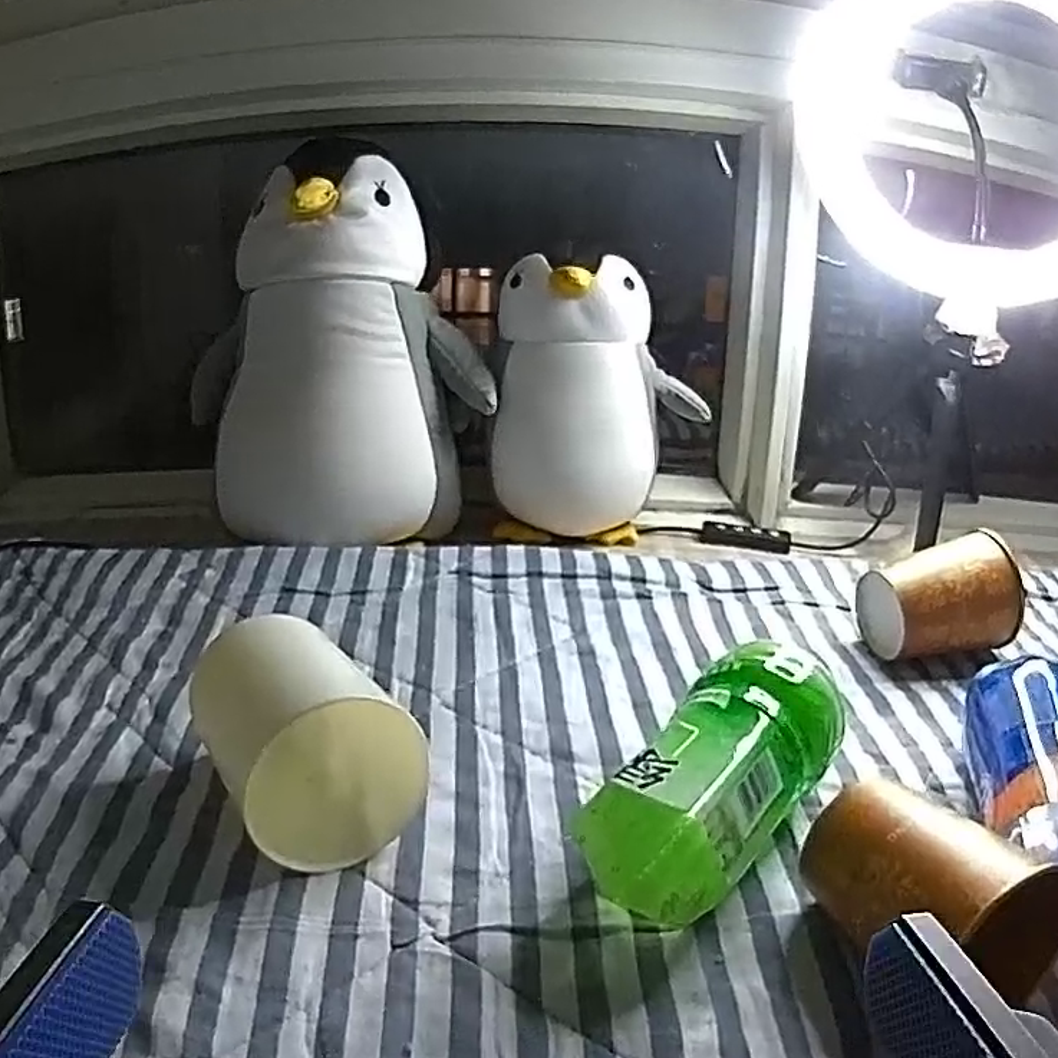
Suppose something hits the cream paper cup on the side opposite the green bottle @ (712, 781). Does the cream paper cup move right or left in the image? right
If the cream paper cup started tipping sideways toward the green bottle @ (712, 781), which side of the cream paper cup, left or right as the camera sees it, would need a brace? right
